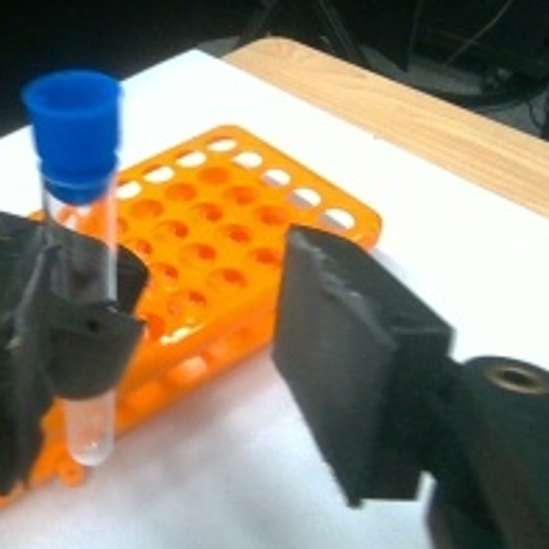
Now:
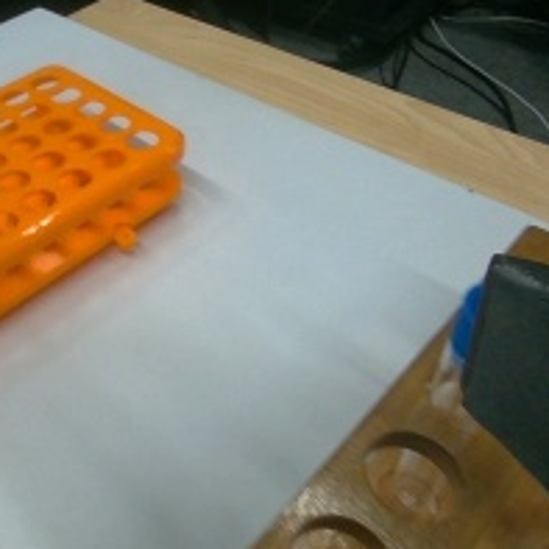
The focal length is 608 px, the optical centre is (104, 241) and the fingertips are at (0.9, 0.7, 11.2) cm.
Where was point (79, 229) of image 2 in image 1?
[268, 315]
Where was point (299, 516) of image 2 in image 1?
out of view
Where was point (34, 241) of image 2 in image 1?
[225, 325]
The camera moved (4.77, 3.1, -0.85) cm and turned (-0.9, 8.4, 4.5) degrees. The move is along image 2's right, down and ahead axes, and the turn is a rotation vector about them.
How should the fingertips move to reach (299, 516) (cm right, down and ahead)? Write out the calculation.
Match in image 1: out of view, so can't triangulate
Depth ≈ 14.4 cm
Right of the camera = (x − centre x) × depth ÷ focal length = (299 − 104) × 14.4 ÷ 608 = 4.6 cm
Down from the camera = (y − centre y) × depth ÷ focal length = (516 − 241) × 14.4 ÷ 608 = 6.5 cm
Offset = (right, down, depth) − fingertips = (4.6, 6.5, 14.4) − (0.9, 0.7, 11.2) = (3.7, 5.8, 3.2) cm
Between the fingers? no
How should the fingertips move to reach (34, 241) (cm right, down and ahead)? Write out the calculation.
Match in image 1: (225, 325)
Lens distortion: small
With the camera's turn undone = (225, 325) rotated by (0.9, -8.4, -4.5) degrees = (140, 308)
Parallax in x = 140 − 34 = 106 px
Pixels from centre = 140 − 104 = 36 px
Depth = (focal length × move right − pixels from centre × move ahead) ÷ parallax = (608 × 4.77 − 36 × (-0.85)) ÷ 106 = (2900.16 − (-30.6)) ÷ 106 = 2930.76 ÷ 106 = 27.6 cm
Right of the camera = (x − centre x) × depth ÷ focal length = (34 − 104) × 27.6 ÷ 608 = -3.2 cm
Down from the camera = (y − centre y) × depth ÷ focal length = (241 − 241) × 27.6 ÷ 608 = 0.0 cm
Offset = (right, down, depth) − fingertips = (-3.2, 0.0, 27.6) − (0.9, 0.7, 11.2) = (-4.1, -0.7, 16.4) cm
Between the fingers? no
